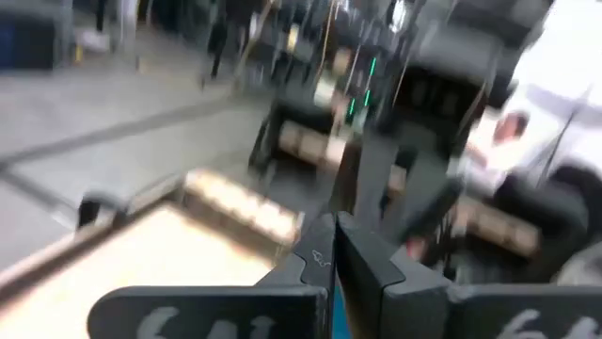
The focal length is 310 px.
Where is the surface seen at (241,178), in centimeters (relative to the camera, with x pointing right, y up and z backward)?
(-55.1, -5.5, -268.4)

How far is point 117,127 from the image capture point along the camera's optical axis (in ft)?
8.653

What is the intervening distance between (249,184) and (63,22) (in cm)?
264.4

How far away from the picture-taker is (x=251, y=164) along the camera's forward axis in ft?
9.225

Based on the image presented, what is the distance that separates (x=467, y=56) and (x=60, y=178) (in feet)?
7.656

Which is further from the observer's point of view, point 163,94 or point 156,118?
point 163,94

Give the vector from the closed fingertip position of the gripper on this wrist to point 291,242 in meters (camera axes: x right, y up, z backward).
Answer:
(-0.041, -0.149, -0.620)

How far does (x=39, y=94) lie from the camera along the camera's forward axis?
102.06 inches

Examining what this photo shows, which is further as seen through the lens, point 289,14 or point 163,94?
point 289,14

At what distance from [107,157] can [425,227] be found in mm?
2561

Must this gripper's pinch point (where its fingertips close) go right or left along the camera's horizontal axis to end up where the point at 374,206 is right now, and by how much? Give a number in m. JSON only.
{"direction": "right", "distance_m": 0.026}

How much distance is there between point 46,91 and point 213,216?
9.791 feet

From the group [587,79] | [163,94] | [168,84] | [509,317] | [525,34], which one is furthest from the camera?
[168,84]

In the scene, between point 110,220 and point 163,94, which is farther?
point 163,94

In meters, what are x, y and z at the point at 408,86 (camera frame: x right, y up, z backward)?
(0.061, 0.050, -0.177)

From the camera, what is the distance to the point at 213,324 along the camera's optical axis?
0.037m

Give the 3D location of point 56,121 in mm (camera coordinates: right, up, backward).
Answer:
(-1947, 403, -2372)

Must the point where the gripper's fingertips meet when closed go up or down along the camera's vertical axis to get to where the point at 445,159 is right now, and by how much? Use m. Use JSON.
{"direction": "up", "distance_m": 0.026}

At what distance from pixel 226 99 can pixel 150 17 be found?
2292mm

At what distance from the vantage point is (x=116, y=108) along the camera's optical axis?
291.4cm

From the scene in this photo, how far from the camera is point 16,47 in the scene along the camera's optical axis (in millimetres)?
2666

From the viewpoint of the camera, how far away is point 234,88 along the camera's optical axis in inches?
191.25

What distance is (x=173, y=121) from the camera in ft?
10.371

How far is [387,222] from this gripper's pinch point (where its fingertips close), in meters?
0.052

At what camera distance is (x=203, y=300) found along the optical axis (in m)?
0.036

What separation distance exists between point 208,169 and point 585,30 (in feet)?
12.289

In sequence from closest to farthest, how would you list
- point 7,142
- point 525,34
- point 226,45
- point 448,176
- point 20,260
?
1. point 448,176
2. point 525,34
3. point 20,260
4. point 7,142
5. point 226,45
